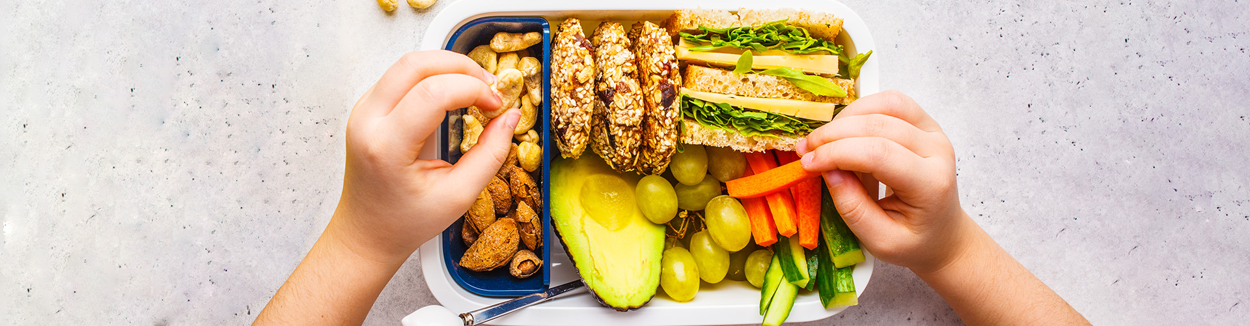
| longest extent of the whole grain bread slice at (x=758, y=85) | 9.5 centimeters |
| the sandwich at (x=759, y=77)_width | 9.6 centimeters |
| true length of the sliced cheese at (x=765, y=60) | 8.7 centimeters |
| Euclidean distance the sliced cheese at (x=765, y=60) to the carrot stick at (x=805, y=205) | 8.5 centimeters |
